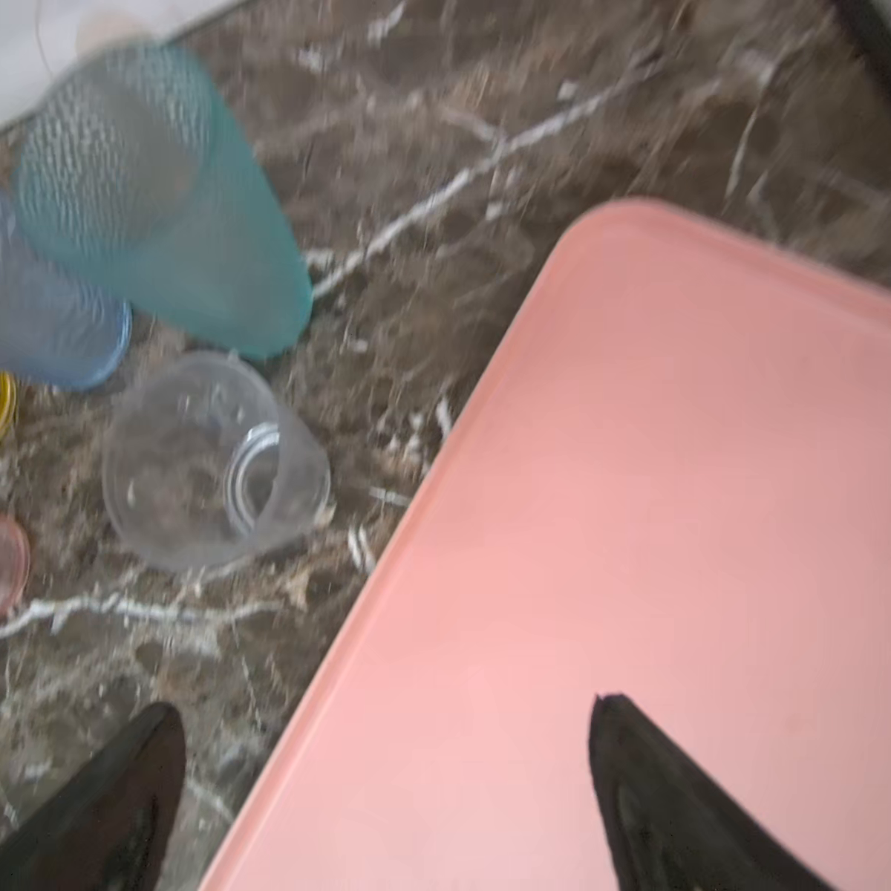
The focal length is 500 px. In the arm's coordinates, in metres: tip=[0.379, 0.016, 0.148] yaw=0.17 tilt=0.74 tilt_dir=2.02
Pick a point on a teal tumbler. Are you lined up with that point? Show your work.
Teal tumbler: at (171, 201)
Spot straight below the gripper: (456, 636)
Offset right in the image ≈ -0.075 m
Offset up in the image ≈ 0.137 m
Image right, in the arm's axes = (cos(yaw), sin(yaw)) = (cos(0.17), sin(0.17)) = (0.986, 0.169)
Image up, in the arm's axes = (-sin(yaw), cos(yaw)) = (-0.169, 0.986)
Move = offset right × image right + offset up × image up = -0.075 × (0.986, 0.169) + 0.137 × (-0.169, 0.986) = (-0.097, 0.122) m
New position = tip + move = (0.379, 0.016) + (-0.097, 0.122) = (0.282, 0.138) m
Length of the move = √((-0.097)² + 0.122²) = 0.156 m
Lined up (within 0.02 m)? 0.156 ≥ 0.02, so no
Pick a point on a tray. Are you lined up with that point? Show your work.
Tray: at (757, 502)
Spot straight below the gripper: (456, 636)
Offset right in the image ≈ 0.126 m
Offset up in the image ≈ 0.052 m
Image right, in the arm's axes = (cos(yaw), sin(yaw)) = (cos(0.17), sin(0.17)) = (0.986, 0.169)
Image up, in the arm's axes = (-sin(yaw), cos(yaw)) = (-0.169, 0.986)
Move = offset right × image right + offset up × image up = 0.126 × (0.986, 0.169) + 0.052 × (-0.169, 0.986) = (0.115, 0.073) m
New position = tip + move = (0.379, 0.016) + (0.115, 0.073) = (0.494, 0.089) m
Length of the move = √(0.115² + 0.073²) = 0.136 m
Lined up (within 0.02 m)? 0.136 ≥ 0.02, so no
